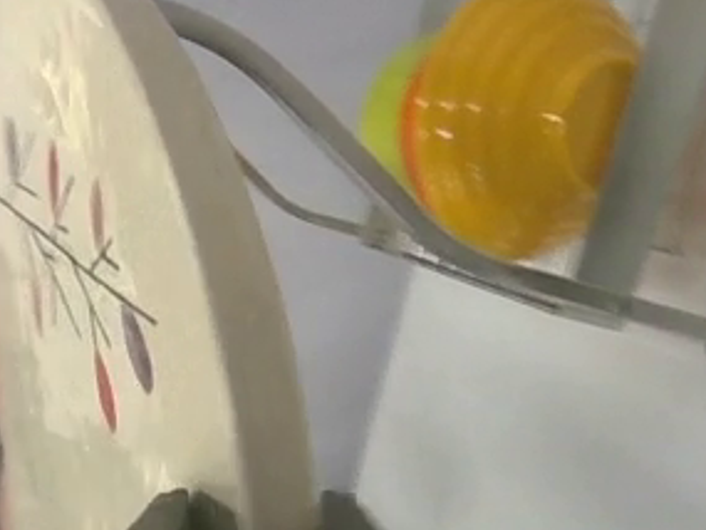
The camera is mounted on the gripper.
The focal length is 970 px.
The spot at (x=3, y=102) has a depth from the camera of 9in.
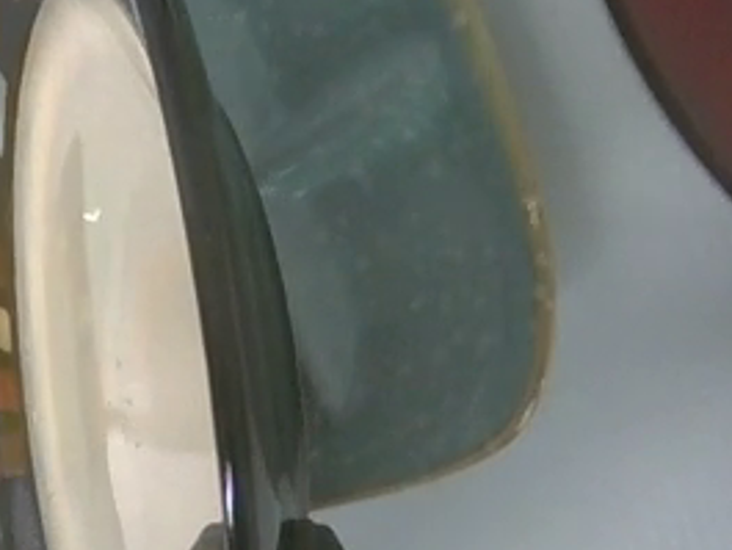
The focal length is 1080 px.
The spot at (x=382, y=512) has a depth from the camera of 9in.
